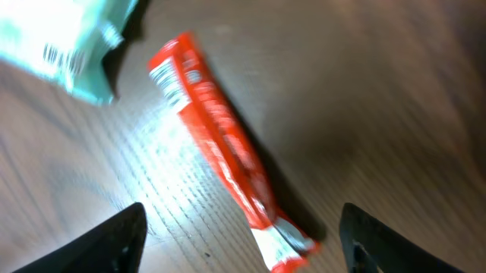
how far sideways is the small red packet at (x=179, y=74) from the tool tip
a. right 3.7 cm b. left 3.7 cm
b.
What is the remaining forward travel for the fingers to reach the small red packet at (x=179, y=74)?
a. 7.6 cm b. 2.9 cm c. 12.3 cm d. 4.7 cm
a.
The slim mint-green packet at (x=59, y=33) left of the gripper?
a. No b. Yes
b.
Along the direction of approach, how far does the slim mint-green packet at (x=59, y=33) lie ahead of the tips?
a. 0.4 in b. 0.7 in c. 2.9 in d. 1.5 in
c.
